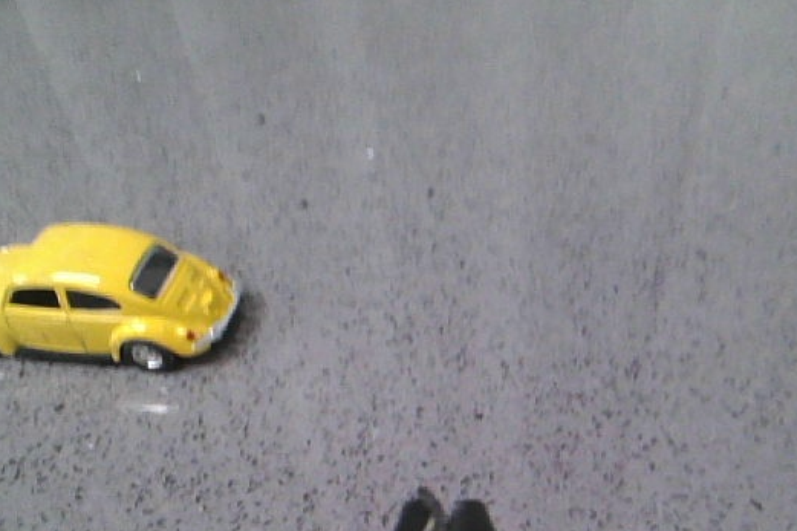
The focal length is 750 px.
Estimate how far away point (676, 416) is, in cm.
25.2
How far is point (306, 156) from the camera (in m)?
0.382
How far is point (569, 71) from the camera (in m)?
0.436
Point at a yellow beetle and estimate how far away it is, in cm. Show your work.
Pixel: (94, 288)
Edges: (89, 354), (99, 226)
Size in pixels = √((99 − 89)² + (354 − 226)²) = 128 px
Real size ≈ 4.7 cm
Distance from the camera = focal length × real size / size in pixels = 750 × 4.7 / 128 = 27.5 cm
